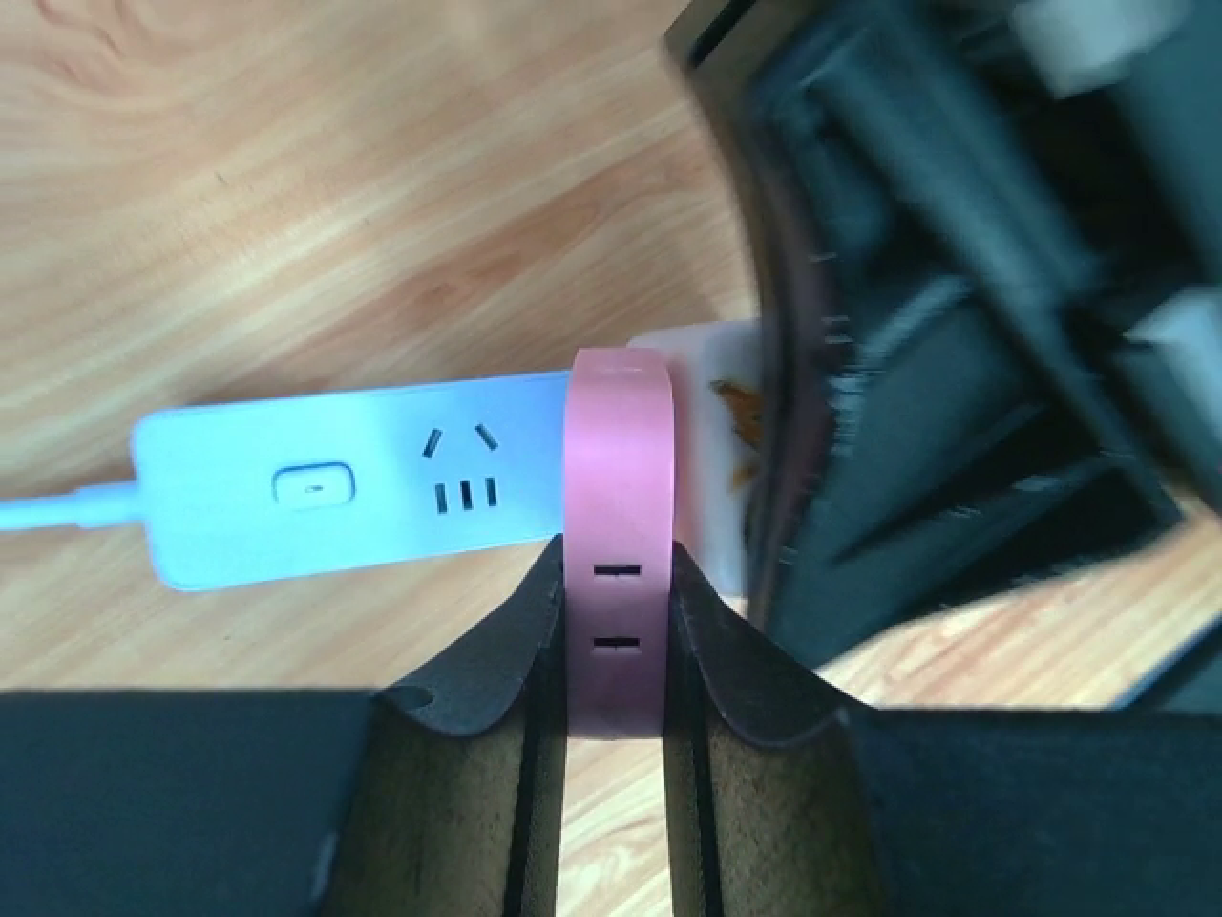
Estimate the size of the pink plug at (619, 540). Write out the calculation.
Physical span ~ 6.5 cm
Endpoints: (619, 348), (619, 738)
Span in pixels = 738 - 348 = 390 px
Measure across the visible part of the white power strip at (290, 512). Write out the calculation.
Physical span ~ 4.3 cm
Endpoints: (279, 400), (297, 575)
Span in pixels = sqrt((297 - 279)**2 + (575 - 400)**2) = 176 px
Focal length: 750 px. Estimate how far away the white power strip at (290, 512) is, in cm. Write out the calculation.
Depth = focal length * physical span / span in pixels = 750 * 4.3 / 176 = 18.3 cm
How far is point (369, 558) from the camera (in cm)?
18.6
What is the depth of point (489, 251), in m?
0.211
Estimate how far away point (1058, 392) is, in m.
0.102
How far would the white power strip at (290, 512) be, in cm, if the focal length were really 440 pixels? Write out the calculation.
Depth = focal length * physical span / span in pixels = 440 * 4.3 / 176 = 10.8 cm
